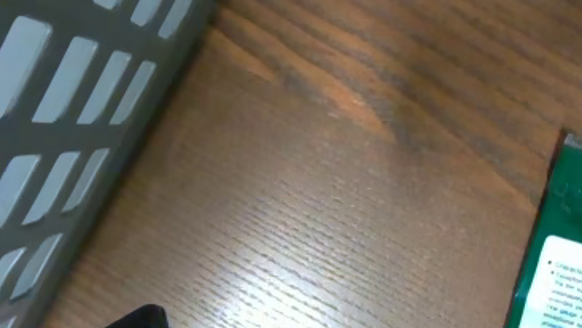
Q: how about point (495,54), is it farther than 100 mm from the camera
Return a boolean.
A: True
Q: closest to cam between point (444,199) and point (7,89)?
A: Point (7,89)
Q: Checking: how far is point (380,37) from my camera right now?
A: 232 mm
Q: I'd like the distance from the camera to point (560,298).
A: 204 mm
